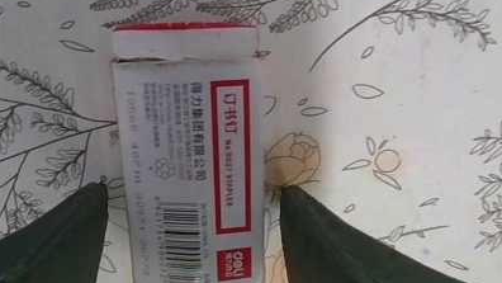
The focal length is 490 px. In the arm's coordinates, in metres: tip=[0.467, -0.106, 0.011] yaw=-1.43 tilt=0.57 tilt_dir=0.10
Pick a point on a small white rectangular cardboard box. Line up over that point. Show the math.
Small white rectangular cardboard box: at (188, 156)
Where the gripper would land: (190, 192)
Offset right in the picture ≈ -0.001 m
Offset up in the picture ≈ 0.016 m
Picture right, in the arm's axes = (cos(yaw), sin(yaw)) = (cos(-1.43), sin(-1.43)) = (0.140, -0.990)
Picture up, in the arm's axes = (-sin(yaw), cos(yaw)) = (0.990, 0.140)
Move = offset right × picture right + offset up × picture up = -0.001 × (0.140, -0.990) + 0.016 × (0.990, 0.140) = (0.016, 0.003) m
Target = tip + move = (0.467, -0.106) + (0.016, 0.003) = (0.483, -0.103) m
Distance to move = √(0.016² + 0.003²) = 0.016 m
Lined up already (within 0.02 m)? 0.016 < 0.02, so yes
